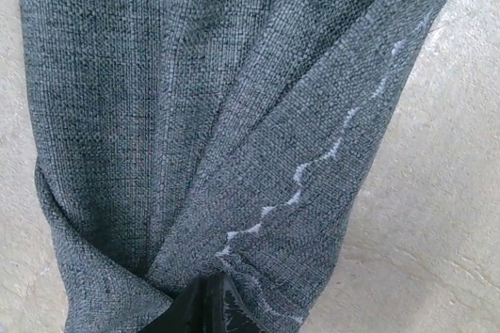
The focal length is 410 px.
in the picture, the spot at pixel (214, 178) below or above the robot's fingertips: above
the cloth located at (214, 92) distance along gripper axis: 1.2 inches
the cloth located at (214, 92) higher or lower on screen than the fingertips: higher
